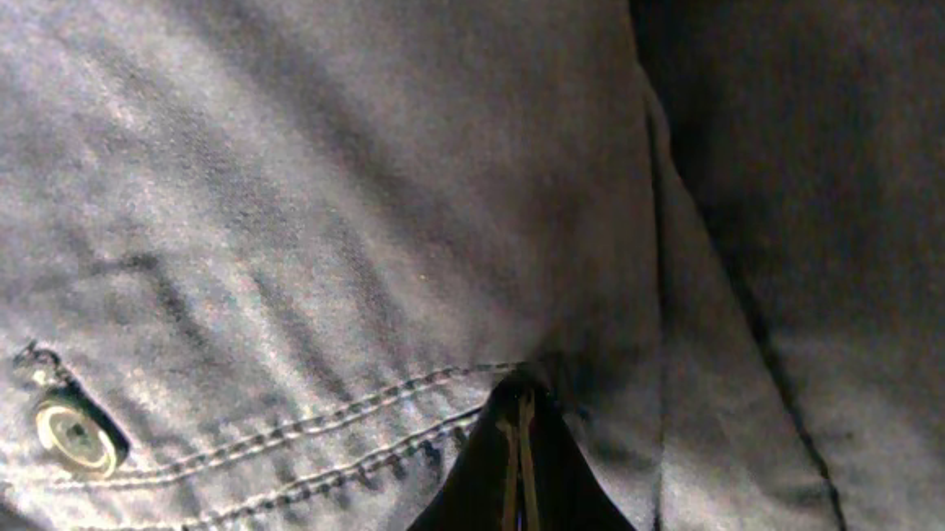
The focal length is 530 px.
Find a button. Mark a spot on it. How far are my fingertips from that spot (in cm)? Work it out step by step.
Where the fingertips would meet: at (515, 429), depth ≈ 9.5 cm
Button: at (77, 434), depth ≈ 13.6 cm
Forward = object depth − fingertip depth = 13.6 − 9.5 = 4.1 cm
Right of the fingertips ≈ -11.4 cm
Down from the fingertips ≈ 1.7 cm
Distance = √(forward² + right² + down²) = √(4.1² + (-11.4)² + 1.7²) = 12.2 cm
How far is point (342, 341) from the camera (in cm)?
11.2
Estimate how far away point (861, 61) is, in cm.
8.3
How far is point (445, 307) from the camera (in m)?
0.106
